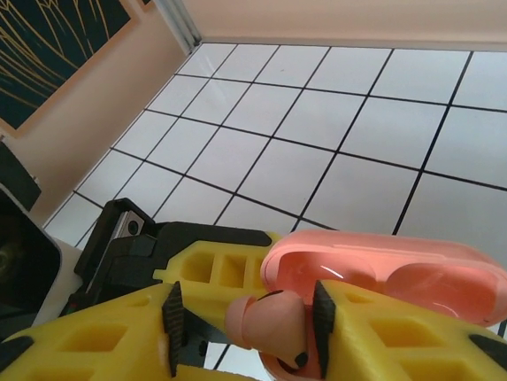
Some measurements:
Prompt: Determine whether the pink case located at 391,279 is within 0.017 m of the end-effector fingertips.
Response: no

